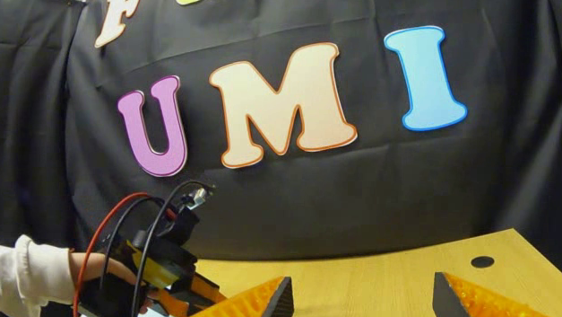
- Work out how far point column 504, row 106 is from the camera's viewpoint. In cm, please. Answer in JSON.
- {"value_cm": 53.6}
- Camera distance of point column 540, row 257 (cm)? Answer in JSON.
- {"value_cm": 39.4}
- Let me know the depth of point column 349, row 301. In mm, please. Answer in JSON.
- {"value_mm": 530}
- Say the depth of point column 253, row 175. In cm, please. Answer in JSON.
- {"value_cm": 75.6}
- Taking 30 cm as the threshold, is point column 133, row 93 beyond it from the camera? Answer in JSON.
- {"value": true}
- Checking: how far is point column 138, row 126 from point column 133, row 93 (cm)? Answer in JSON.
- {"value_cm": 11.9}
